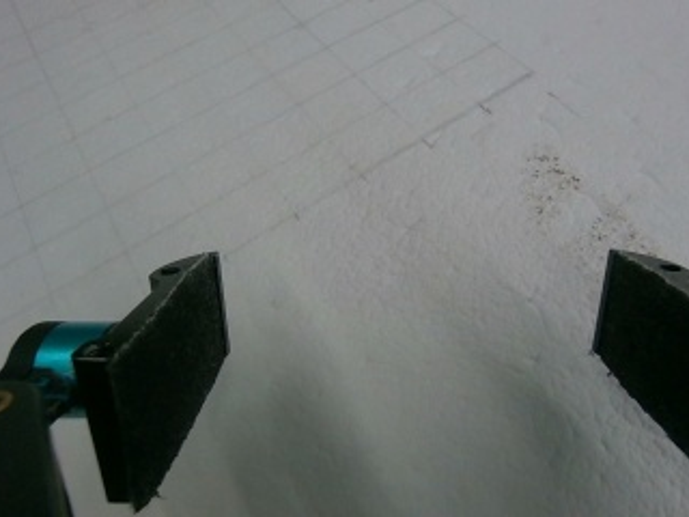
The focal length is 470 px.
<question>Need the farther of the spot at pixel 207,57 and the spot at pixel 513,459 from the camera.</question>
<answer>spot at pixel 207,57</answer>
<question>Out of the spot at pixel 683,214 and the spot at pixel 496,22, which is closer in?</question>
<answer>spot at pixel 683,214</answer>
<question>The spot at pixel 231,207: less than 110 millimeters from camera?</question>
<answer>nope</answer>
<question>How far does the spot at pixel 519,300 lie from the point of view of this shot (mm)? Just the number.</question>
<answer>119</answer>
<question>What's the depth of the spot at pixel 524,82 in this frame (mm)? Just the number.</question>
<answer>156</answer>
